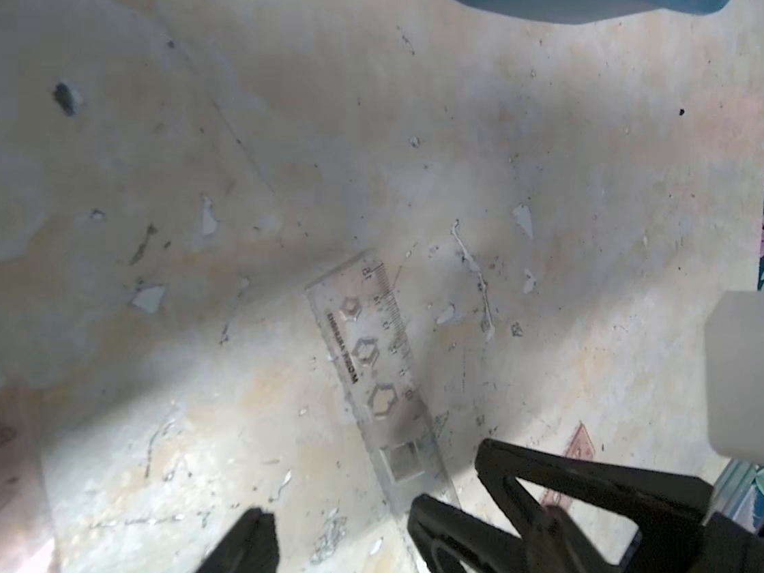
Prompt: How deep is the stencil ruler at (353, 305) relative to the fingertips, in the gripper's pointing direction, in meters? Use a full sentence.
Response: Moving straight along its axis, the tool tip reaches the level of the stencil ruler at (353, 305) after 0.075 m.

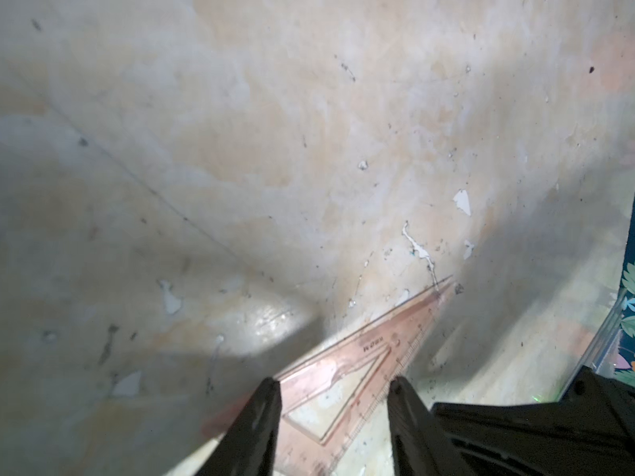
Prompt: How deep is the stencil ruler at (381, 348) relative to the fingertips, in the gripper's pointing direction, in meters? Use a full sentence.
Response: Moving straight along its axis, the tool tip reaches the level of the stencil ruler at (381, 348) after 0.034 m.

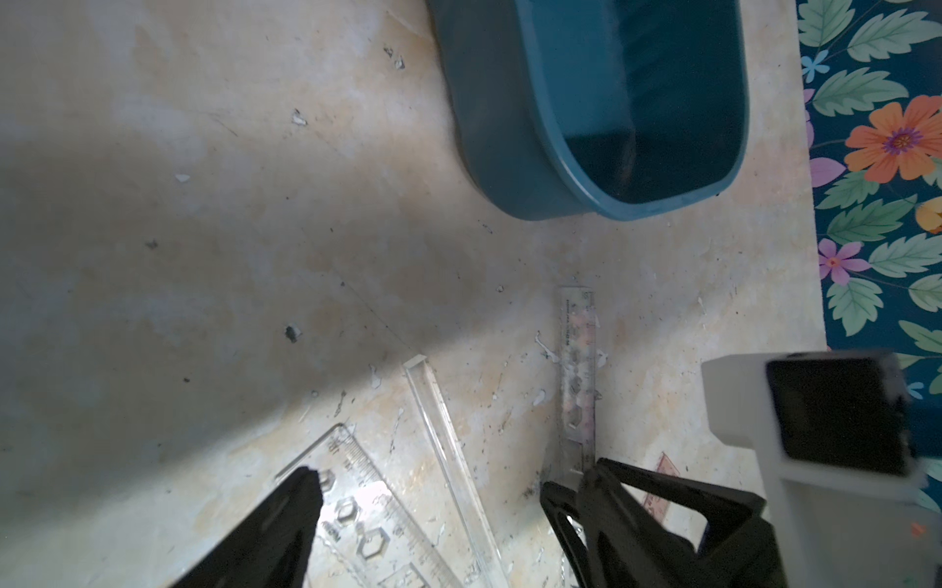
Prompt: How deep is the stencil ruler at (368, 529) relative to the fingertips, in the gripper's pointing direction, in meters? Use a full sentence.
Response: Moving straight along its axis, the tool tip reaches the level of the stencil ruler at (368, 529) after 0.023 m.

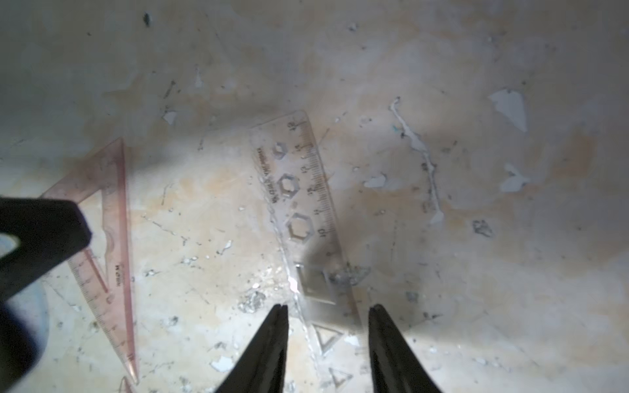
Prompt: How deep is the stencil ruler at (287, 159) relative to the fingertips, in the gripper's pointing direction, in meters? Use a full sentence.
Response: Moving straight along its axis, the tool tip reaches the level of the stencil ruler at (287, 159) after 0.042 m.

